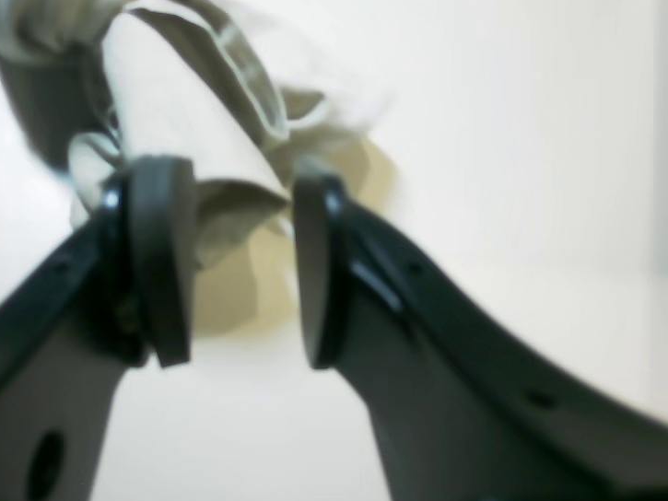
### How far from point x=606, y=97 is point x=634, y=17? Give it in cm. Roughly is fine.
9 centimeters

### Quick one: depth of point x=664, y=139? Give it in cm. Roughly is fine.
39 centimeters

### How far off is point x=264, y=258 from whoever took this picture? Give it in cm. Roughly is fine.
26 centimeters

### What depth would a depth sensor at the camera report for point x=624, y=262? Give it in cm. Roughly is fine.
34 centimeters

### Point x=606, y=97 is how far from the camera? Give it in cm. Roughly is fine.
38 centimeters

